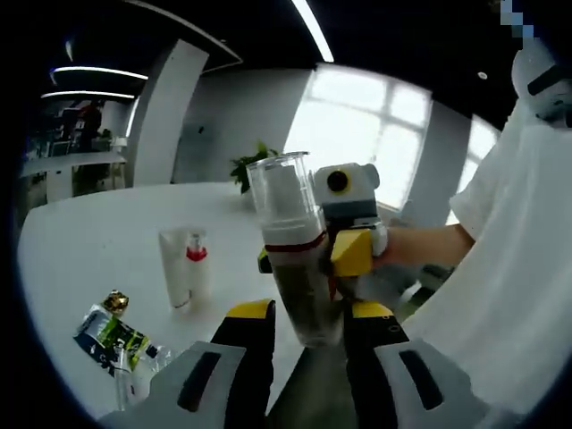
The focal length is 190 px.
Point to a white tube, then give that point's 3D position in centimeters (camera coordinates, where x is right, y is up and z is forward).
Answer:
[174, 264], at (-20.4, -6.9, 24.3)

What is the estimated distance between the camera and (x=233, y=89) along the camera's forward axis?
7.750 feet

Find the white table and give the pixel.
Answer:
(98, 232)

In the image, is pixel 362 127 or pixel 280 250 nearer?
pixel 280 250

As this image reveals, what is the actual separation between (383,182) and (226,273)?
214.0cm

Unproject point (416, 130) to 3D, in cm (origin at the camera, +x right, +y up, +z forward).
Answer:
(140.7, 111.0, 185.8)

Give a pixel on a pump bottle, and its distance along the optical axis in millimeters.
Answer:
(290, 214), 79 millimeters

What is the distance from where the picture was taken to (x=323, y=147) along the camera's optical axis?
88.55 inches

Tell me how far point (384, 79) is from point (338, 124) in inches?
37.68

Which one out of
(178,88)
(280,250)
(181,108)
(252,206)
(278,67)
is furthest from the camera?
(278,67)

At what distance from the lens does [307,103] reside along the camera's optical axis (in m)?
2.177

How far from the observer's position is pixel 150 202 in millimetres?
684

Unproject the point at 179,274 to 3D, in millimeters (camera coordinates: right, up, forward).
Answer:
(-208, -91, 256)

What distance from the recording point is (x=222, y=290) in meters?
0.402

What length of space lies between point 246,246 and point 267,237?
59.2 centimetres

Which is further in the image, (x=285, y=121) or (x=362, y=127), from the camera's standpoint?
(x=285, y=121)

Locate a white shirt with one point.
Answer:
(509, 268)

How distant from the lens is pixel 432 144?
176.3 cm

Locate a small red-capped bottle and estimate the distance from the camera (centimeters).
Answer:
(197, 264), 29.3 centimeters

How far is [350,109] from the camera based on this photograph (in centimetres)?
205.0

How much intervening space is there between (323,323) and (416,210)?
2.300 meters

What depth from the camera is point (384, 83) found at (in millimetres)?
1824
